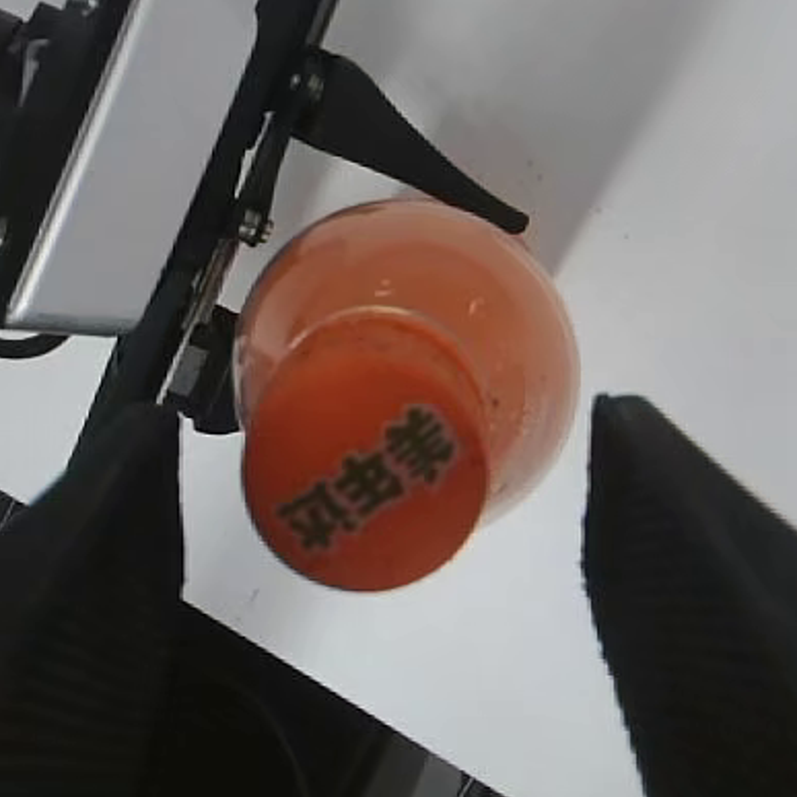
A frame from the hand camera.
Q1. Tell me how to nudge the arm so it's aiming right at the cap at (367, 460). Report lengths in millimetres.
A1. Left 2 millimetres / up 6 millimetres

